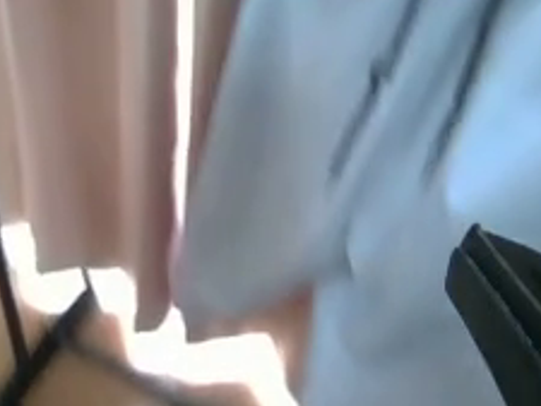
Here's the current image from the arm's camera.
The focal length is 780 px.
In this picture, how far from the camera is point (253, 243)?
roughly 84.7 centimetres
In this picture, how far from the camera is point (438, 217)?
roughly 44.2 centimetres
In this picture, how far from the camera is point (143, 61)?
roughly 91.3 centimetres
In this picture, how far from the camera is point (241, 255)?
roughly 88.7 centimetres
In this picture, how far from the camera is point (268, 349)?
roughly 129.6 centimetres
In this picture, how far from the camera is point (525, 56)?
roughly 38.3 centimetres
How far from the camera would you say point (171, 109) is?
roughly 94.5 centimetres
What is the Euclidean distance between point (525, 56) and point (171, 109)?
roughly 60.8 centimetres
